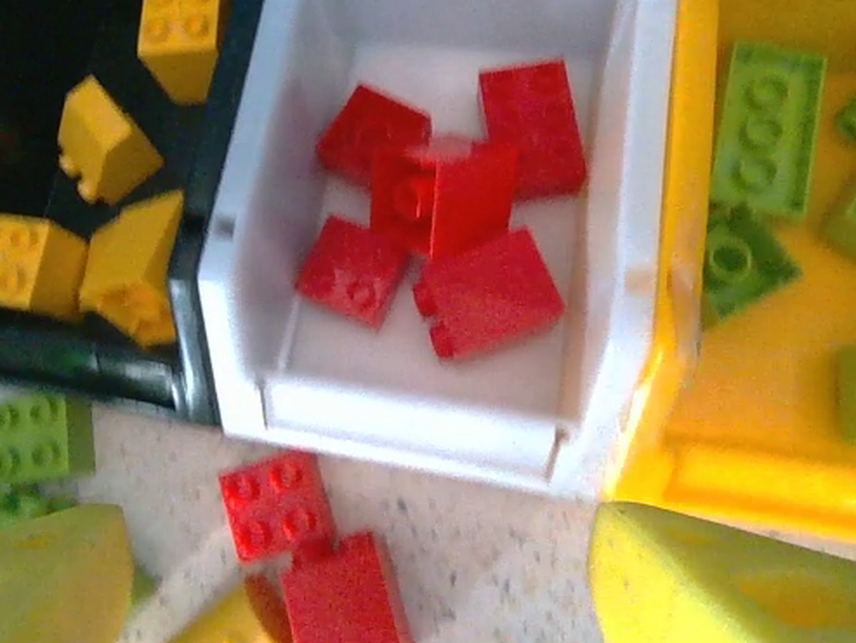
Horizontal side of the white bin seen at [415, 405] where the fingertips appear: left
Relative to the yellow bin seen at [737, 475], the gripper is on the left.
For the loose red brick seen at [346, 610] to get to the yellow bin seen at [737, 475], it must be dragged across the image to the right.
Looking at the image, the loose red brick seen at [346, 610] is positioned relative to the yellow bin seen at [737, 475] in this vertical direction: down.
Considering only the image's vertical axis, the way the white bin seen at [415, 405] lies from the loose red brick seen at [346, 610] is up.
